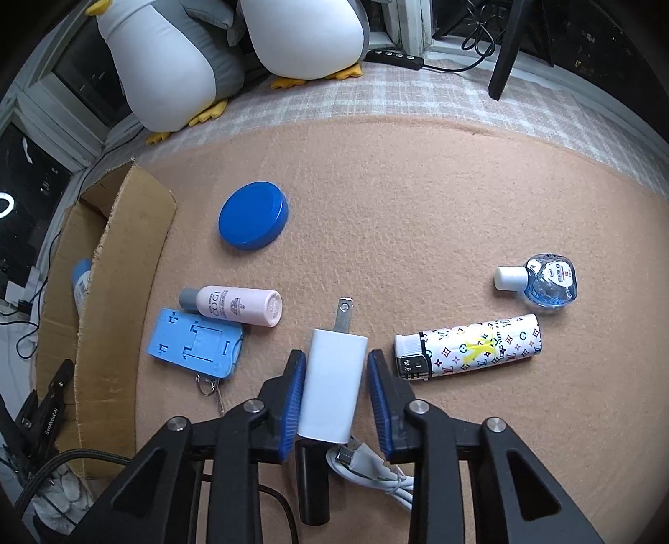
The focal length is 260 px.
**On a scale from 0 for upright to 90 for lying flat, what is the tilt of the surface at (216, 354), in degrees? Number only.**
76

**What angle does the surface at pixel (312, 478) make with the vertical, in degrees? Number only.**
71

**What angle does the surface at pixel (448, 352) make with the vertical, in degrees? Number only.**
89

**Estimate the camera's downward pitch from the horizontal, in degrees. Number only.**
67

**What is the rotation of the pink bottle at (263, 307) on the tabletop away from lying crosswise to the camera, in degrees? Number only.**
7

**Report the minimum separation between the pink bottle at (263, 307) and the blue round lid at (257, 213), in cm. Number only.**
2.8

